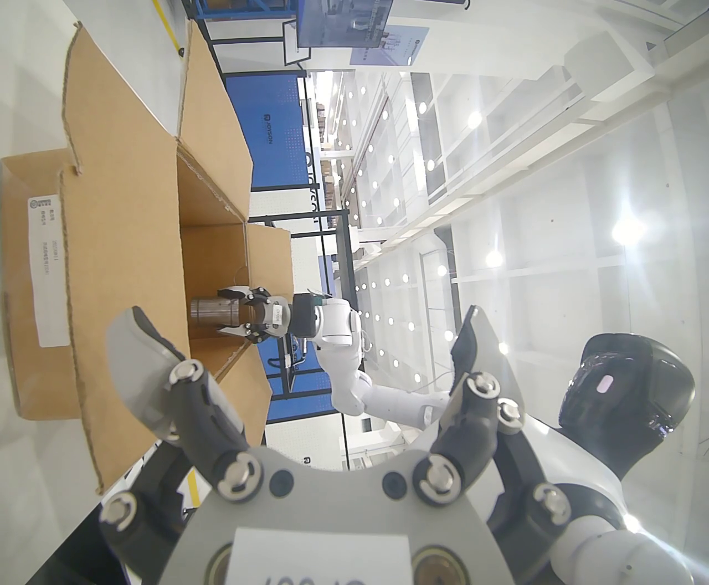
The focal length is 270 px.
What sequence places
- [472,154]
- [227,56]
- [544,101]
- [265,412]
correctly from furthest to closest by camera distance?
[472,154] → [544,101] → [227,56] → [265,412]

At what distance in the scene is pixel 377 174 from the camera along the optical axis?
20.049 ft

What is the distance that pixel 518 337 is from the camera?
4216mm

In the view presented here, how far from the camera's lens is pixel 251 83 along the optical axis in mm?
3078

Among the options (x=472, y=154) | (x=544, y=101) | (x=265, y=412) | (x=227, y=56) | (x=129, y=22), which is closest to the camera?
(x=265, y=412)

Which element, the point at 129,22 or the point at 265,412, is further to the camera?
the point at 129,22

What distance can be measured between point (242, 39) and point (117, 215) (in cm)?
388.0

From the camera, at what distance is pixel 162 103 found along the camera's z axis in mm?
1771

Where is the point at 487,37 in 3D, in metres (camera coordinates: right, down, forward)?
(1.531, -2.676, 2.516)

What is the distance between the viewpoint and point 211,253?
0.509 m

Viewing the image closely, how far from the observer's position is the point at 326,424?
338.8cm

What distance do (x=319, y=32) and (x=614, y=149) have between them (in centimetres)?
403.1

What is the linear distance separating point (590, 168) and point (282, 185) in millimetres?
4225

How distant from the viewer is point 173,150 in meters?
0.212

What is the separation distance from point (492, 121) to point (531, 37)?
61.49 inches

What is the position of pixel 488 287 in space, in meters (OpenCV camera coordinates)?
(2.617, -0.164, 4.573)

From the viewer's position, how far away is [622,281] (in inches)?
126.92

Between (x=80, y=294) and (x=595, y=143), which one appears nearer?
(x=80, y=294)

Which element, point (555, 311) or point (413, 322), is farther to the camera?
point (413, 322)

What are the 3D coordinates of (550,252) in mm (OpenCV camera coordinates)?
(3185, -676, 3867)

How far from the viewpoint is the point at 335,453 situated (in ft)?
11.244

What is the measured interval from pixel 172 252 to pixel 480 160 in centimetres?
524.0

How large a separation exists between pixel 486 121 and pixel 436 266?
103.32 inches
